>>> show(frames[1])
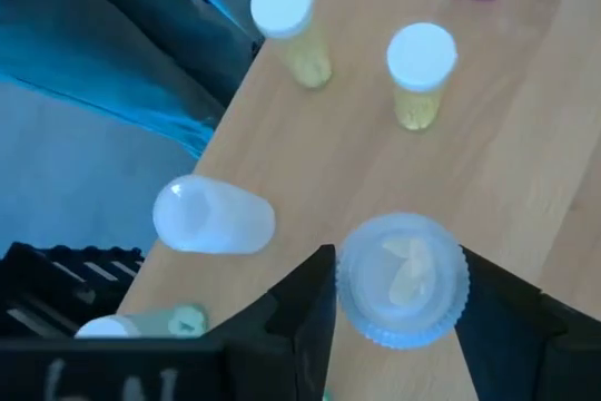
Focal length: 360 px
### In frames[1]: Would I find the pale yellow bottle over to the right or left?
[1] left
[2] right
[2] right

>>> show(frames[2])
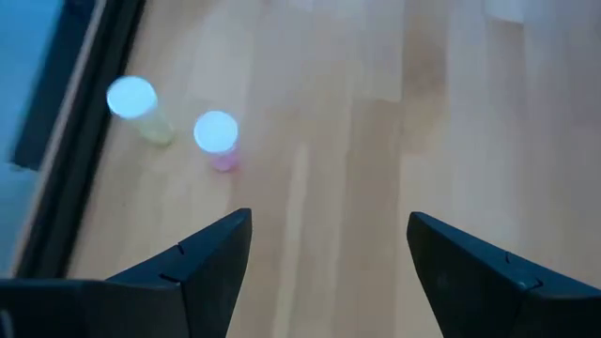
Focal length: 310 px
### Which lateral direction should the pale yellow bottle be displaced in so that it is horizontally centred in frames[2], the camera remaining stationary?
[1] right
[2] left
[1] right

